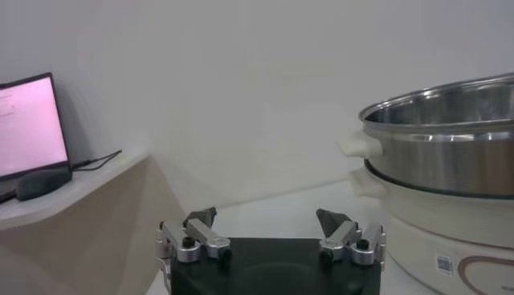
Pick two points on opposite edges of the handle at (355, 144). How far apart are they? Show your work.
Real size ≈ 5.4 cm
Edge pixels: (339, 144), (381, 144)
Size in the image = 381 - 339 = 42 px
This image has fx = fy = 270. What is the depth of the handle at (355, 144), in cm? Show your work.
Distance from the camera = focal length × real size / size in the image = 270 × 5.4 / 42 = 34.7 cm
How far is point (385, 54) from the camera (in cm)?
60.2
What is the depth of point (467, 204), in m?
0.256
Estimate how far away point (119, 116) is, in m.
0.675
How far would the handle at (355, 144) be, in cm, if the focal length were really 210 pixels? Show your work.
Distance from the camera = focal length × real size / size in the image = 210 × 5.4 / 42 = 27.0 cm
